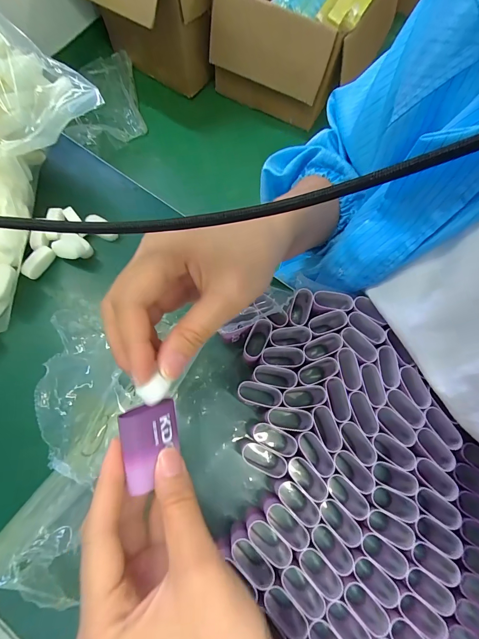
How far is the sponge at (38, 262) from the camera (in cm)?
31.2
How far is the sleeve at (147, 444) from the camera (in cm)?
17.9
